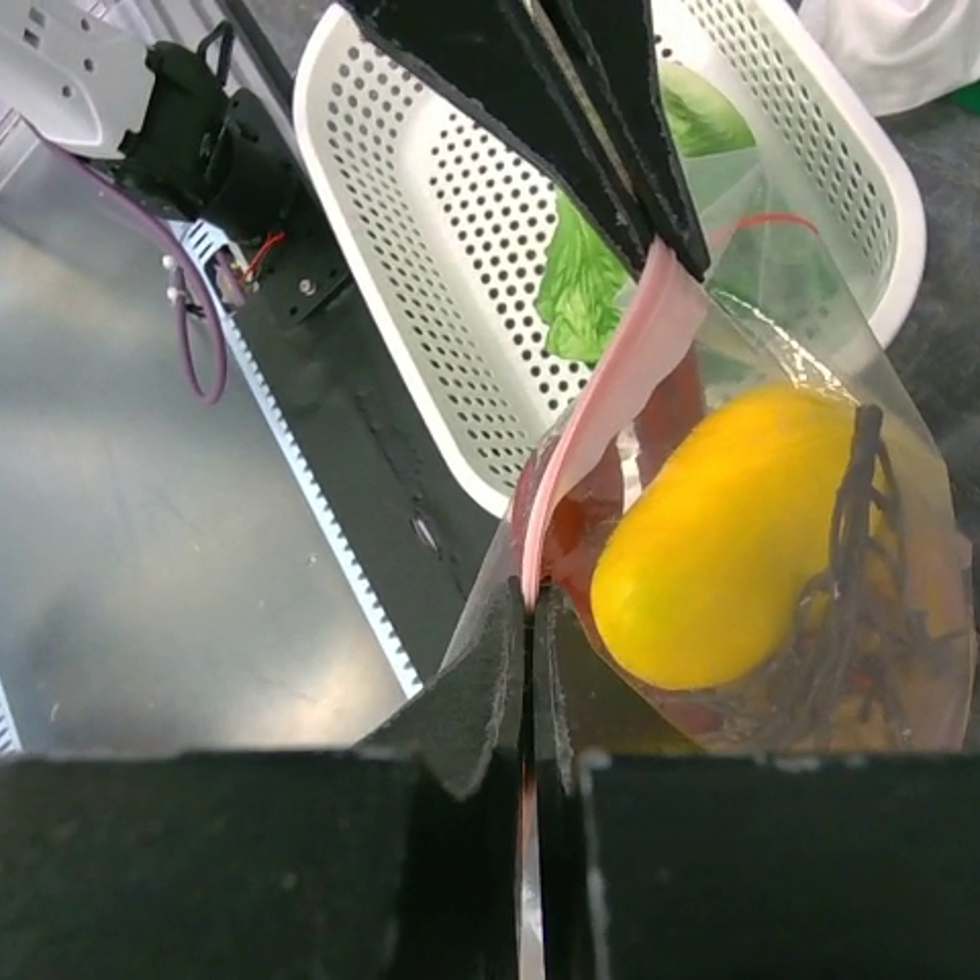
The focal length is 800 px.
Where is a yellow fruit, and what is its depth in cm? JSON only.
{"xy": [707, 562], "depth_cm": 18.5}
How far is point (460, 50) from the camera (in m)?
0.103
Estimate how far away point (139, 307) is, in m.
0.628
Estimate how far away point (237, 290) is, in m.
0.586
